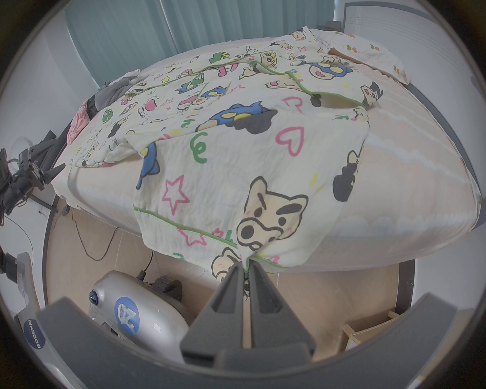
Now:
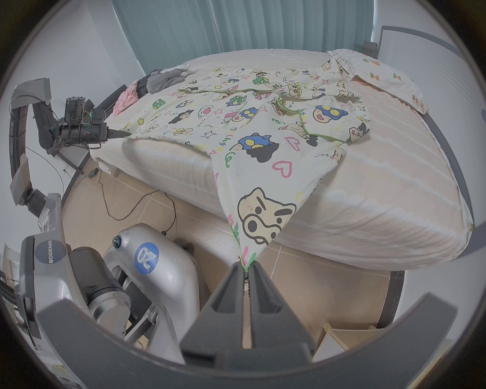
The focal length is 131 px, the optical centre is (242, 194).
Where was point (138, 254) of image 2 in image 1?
[117, 312]
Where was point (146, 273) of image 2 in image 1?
[132, 333]
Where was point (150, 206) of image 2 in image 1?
[124, 239]
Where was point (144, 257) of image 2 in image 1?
[125, 315]
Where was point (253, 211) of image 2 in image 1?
moved
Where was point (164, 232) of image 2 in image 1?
[142, 274]
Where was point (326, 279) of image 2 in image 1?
[337, 282]
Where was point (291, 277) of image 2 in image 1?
[298, 290]
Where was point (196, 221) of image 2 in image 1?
hidden
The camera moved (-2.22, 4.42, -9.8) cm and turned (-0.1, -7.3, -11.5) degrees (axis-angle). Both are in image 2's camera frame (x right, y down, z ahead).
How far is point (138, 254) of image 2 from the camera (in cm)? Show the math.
Match in image 1: (117, 312)
Lens distortion: too large to triangulate
Depth ≈ 31.3 cm
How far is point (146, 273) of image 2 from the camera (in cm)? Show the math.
Match in image 1: (132, 333)
Lens distortion: too large to triangulate
Depth ≈ 28.4 cm
